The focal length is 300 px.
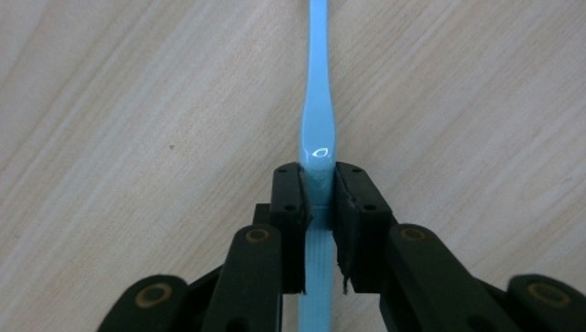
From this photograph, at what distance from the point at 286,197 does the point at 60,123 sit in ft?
0.328

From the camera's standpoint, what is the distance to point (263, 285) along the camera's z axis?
0.055 meters

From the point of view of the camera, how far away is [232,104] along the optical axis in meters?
0.115

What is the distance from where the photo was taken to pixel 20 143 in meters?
0.118

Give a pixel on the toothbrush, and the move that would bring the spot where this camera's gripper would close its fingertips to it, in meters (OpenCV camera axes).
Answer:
[318,148], offset (-0.002, -0.013, -0.020)

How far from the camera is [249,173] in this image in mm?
120

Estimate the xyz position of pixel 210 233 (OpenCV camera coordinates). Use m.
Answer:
(-0.034, 0.028, 0.124)

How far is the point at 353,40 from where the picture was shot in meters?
0.112

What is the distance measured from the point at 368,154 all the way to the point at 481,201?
0.168 feet

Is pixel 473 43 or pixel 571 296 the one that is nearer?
pixel 571 296

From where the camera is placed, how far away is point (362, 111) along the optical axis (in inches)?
4.57

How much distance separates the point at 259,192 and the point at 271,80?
0.145ft

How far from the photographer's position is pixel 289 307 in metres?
0.114

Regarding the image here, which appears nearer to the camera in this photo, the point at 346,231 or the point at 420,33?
the point at 346,231

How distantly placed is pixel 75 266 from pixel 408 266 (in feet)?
0.445

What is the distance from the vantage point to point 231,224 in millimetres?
123

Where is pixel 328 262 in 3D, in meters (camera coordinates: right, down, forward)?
(0.011, 0.031, 0.098)
